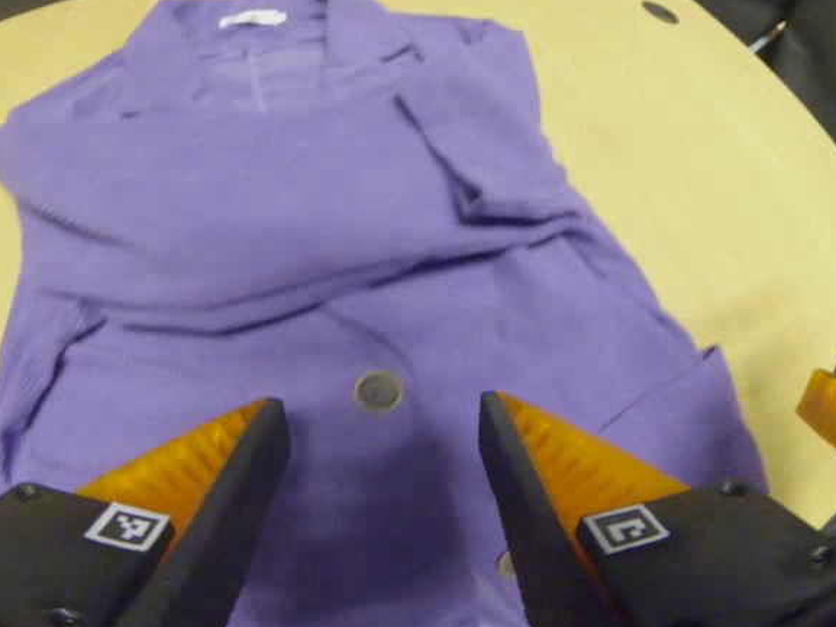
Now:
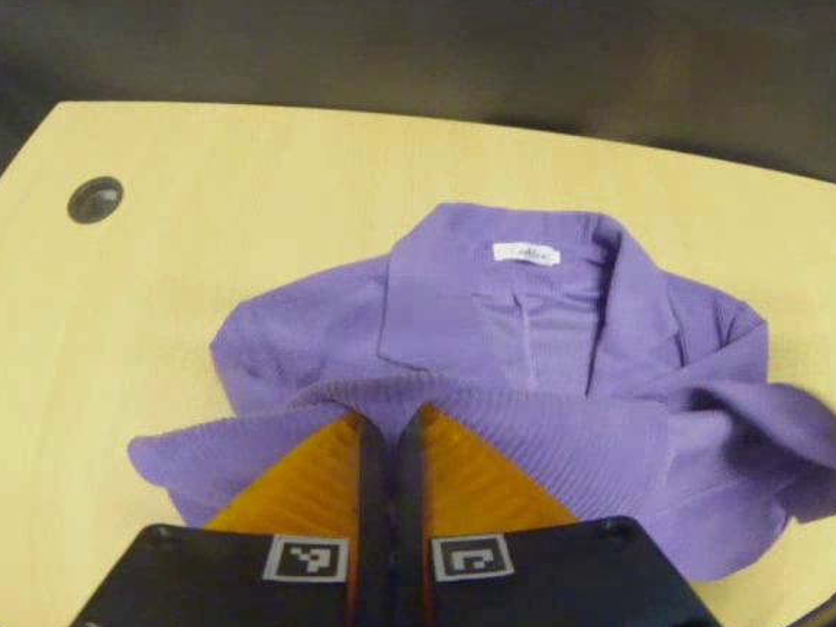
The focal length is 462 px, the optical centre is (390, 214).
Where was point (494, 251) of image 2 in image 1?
[220, 23]
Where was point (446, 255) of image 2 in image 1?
[177, 36]
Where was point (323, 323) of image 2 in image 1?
[77, 107]
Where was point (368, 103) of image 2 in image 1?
out of view
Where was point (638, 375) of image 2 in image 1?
[368, 77]
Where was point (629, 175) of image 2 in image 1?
out of view
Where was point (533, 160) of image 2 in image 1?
out of view
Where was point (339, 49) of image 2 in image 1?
out of view
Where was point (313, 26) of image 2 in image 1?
out of view
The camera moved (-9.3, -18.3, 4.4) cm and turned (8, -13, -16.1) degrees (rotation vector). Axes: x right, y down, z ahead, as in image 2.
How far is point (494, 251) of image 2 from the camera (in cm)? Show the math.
Same point in image 1: (220, 23)
Lens distortion: too large to triangulate
Depth by eye ≈ 34.5 cm
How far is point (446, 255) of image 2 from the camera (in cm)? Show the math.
Same point in image 1: (177, 36)
Lens distortion: too large to triangulate
Depth by eye ≈ 33.5 cm
